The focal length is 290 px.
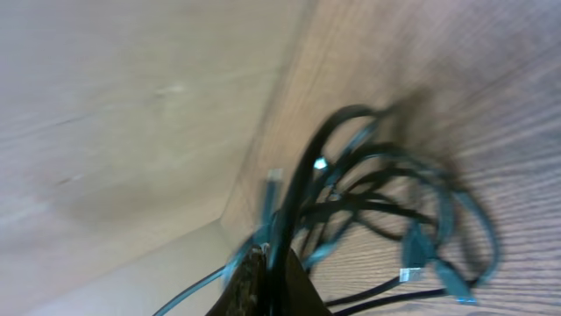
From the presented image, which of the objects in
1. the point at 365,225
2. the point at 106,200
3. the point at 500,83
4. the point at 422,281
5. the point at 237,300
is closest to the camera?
the point at 237,300

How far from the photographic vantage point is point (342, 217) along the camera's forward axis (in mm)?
291

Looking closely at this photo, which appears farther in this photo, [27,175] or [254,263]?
[27,175]

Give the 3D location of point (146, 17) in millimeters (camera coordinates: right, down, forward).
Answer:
(-76, -81, 164)

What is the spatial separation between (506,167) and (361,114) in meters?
0.097

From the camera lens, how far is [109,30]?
159 mm

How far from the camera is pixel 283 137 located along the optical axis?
1.099 feet

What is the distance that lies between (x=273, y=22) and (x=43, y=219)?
0.337 metres

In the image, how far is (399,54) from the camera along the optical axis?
172 mm

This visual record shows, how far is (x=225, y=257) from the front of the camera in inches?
41.09

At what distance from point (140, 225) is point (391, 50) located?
56.7 centimetres

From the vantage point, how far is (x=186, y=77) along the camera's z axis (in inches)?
9.08

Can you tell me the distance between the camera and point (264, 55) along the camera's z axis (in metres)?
0.256

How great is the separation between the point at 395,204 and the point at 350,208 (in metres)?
0.059

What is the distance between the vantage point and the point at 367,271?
0.296 metres

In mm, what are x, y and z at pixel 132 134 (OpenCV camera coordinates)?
(-136, -21, 265)

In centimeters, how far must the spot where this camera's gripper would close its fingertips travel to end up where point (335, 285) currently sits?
32.1

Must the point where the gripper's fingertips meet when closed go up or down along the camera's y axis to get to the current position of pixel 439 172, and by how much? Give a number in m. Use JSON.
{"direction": "up", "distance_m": 0.025}

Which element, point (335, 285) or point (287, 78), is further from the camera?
point (335, 285)

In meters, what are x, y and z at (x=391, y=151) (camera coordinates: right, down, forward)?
(0.082, -0.004, 0.206)

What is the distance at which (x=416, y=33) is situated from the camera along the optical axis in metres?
0.158

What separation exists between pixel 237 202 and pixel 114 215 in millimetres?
254

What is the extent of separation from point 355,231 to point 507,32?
0.676 ft

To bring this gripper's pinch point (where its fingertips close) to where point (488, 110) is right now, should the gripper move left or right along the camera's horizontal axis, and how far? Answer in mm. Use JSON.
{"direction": "right", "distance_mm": 107}

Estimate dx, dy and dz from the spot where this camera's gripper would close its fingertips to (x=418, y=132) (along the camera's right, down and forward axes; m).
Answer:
(0.090, -0.051, 0.087)

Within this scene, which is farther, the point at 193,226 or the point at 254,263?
the point at 193,226

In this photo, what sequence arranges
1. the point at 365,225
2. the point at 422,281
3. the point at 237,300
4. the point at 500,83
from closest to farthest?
1. the point at 237,300
2. the point at 500,83
3. the point at 422,281
4. the point at 365,225
